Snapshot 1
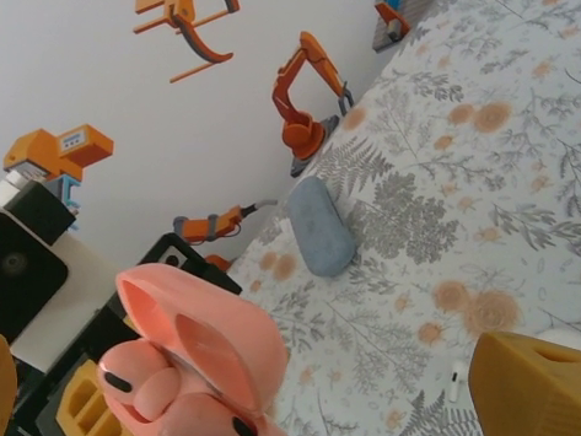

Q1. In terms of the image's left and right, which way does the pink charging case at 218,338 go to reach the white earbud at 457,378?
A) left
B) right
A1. B)

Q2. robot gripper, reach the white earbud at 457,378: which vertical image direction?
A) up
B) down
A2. B)

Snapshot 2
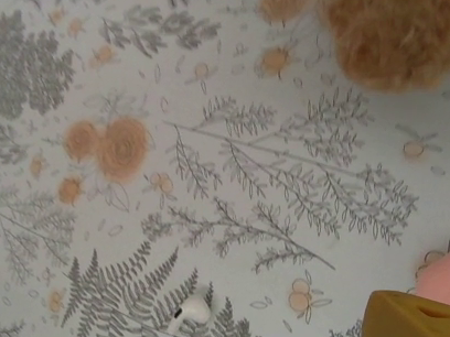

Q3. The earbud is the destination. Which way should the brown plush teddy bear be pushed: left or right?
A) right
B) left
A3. B)

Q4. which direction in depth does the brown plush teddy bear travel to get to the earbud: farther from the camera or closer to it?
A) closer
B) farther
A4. B)

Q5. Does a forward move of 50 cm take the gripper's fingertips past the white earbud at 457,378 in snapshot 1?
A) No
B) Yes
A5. B)

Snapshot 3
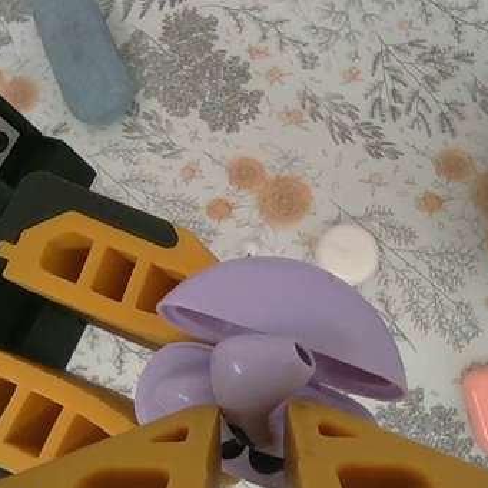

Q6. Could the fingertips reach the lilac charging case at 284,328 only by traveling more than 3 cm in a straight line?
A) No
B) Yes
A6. A)

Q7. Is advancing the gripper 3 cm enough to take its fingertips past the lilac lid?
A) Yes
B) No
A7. A)

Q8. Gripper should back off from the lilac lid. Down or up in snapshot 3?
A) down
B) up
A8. A)

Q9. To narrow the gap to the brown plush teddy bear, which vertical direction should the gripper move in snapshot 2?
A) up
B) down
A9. A)

